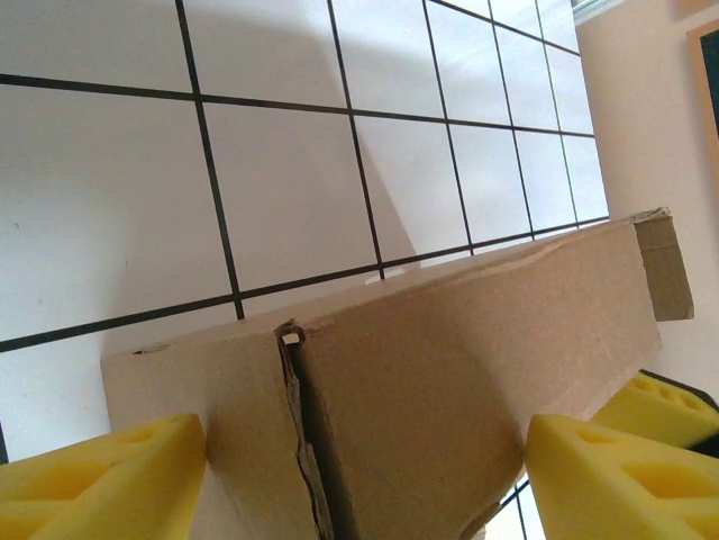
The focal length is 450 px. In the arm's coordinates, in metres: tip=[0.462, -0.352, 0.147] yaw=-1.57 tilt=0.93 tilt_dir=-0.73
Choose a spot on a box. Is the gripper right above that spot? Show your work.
Box: pixel (365, 413)
Going straight down, the gripper lands at: (364, 434)
Error right in the image ≈ -0.013 m
Error up in the image ≈ 0.007 m
Image right, in the arm's axes = (cos(yaw), sin(yaw)) = (cos(-1.57), sin(-1.57)) = (0.001, -1.000)
Image up, in the arm's axes = (-sin(yaw), cos(yaw)) = (1.000, 0.001)
Move = error right × image right + error up × image up = -0.013 × (0.001, -1.000) + 0.007 × (1.000, 0.001) = (0.007, 0.013) m
Goal = tip + move = (0.462, -0.352) + (0.007, 0.013) = (0.469, -0.339) m
Length of the move = √(0.007² + 0.013²) = 0.015 m
Lined up (within 0.02 m)? 0.015 < 0.02, so yes
